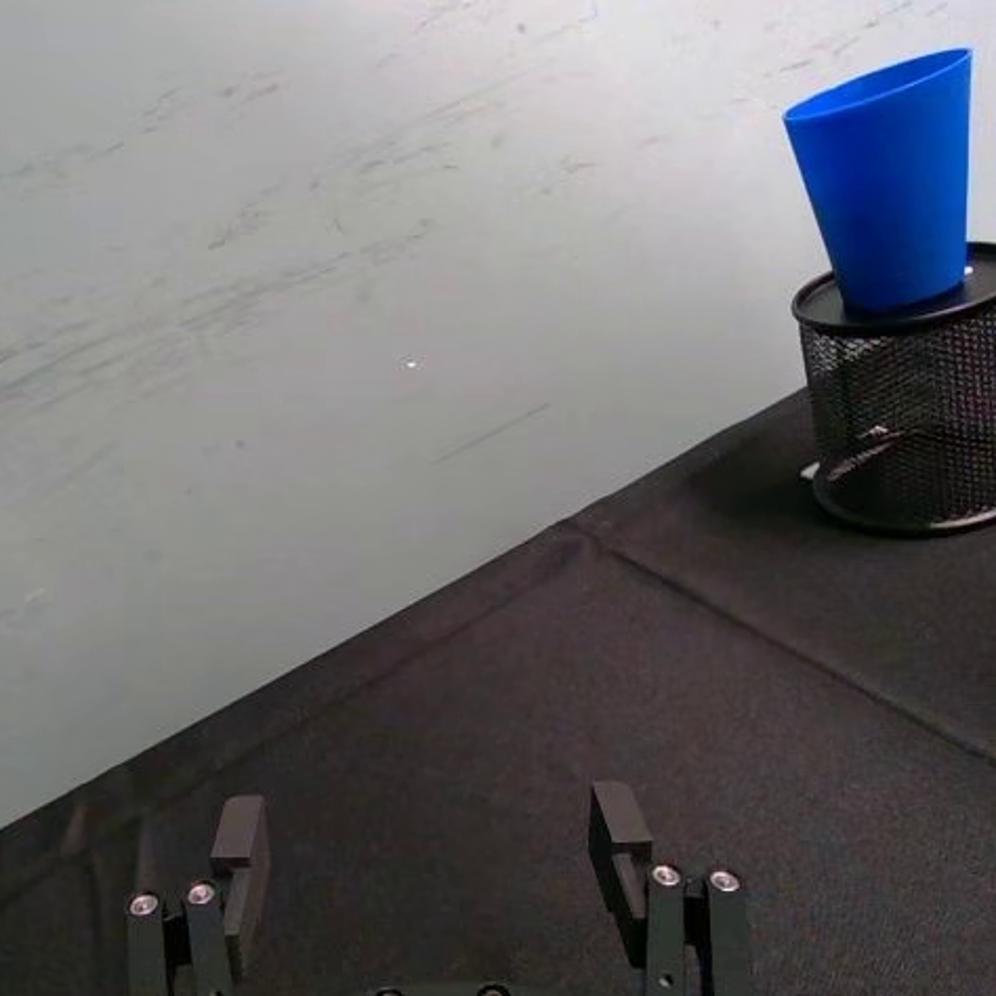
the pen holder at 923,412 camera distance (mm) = 328
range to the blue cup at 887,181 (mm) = 302
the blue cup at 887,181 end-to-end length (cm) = 9.6
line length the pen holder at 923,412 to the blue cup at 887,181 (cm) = 9.1
